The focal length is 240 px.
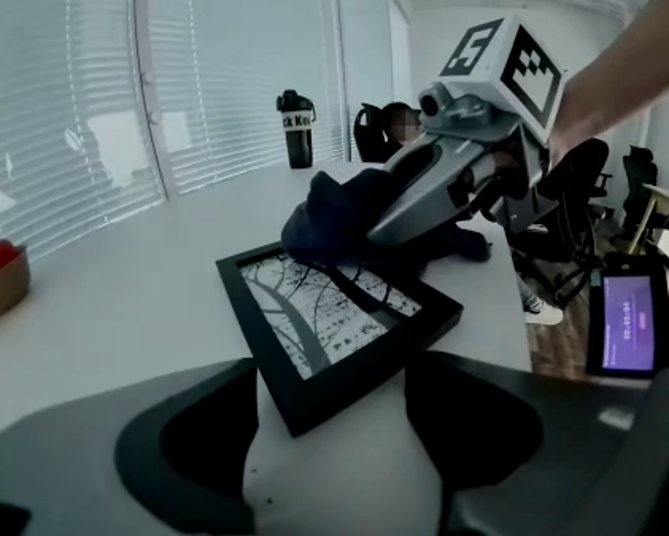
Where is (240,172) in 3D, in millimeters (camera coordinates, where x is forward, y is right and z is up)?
(676, -292, 295)

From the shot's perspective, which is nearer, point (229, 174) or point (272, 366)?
point (272, 366)

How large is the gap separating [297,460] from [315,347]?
6.3 centimetres

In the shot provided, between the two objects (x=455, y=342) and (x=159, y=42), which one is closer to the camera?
(x=455, y=342)

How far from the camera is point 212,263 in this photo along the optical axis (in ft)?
0.726

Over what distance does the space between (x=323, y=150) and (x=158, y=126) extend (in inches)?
29.55

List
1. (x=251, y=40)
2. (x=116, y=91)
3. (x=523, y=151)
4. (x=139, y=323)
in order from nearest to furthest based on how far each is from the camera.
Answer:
(x=523, y=151) < (x=139, y=323) < (x=116, y=91) < (x=251, y=40)

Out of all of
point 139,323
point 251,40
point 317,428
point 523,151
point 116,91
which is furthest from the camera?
point 251,40

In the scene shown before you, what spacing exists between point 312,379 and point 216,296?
4.07 inches

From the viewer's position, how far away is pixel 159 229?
0.316 m

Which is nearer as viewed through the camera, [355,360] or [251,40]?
[355,360]

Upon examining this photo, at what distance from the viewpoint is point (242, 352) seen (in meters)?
0.138

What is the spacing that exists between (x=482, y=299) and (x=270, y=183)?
49.2 centimetres

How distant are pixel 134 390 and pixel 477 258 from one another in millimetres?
242

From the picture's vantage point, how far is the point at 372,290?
163 mm

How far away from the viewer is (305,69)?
78.9 centimetres

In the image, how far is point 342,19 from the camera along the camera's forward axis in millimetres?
869

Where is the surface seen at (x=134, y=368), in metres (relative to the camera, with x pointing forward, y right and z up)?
(0.115, -0.120, -0.064)

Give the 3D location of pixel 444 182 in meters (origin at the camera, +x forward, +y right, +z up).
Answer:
(0.143, 0.072, 0.055)

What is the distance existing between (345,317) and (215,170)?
0.641 meters

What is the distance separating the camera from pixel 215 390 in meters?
0.075

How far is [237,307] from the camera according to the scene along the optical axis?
0.148 meters

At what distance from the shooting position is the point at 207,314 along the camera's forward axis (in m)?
0.159
